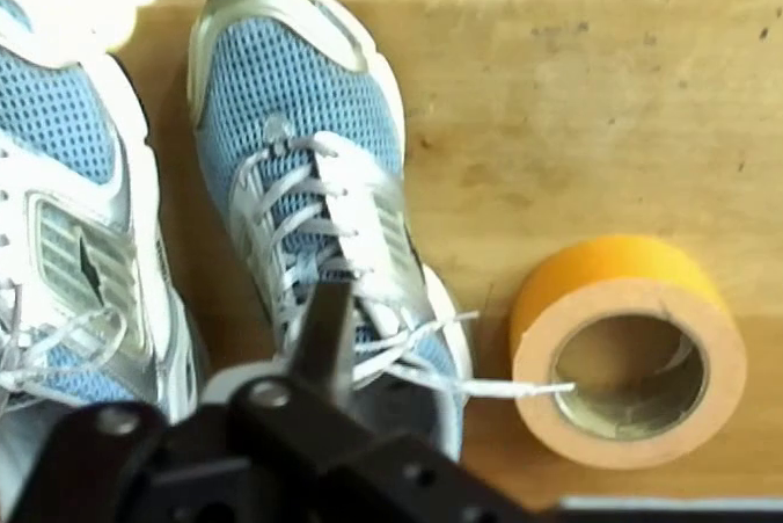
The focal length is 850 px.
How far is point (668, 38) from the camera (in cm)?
41.1
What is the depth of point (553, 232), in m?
0.46
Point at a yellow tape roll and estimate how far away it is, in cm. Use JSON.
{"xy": [629, 281], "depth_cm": 41.3}
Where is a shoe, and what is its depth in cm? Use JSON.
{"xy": [48, 321], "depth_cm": 33.8}
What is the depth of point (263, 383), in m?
0.12
